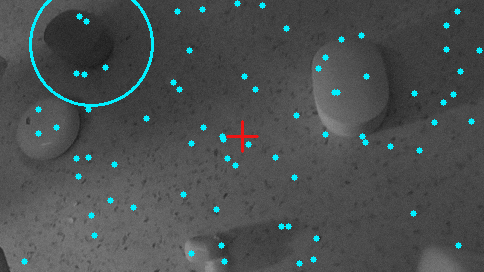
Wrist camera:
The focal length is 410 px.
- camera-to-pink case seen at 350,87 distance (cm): 22.9
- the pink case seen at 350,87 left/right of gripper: right
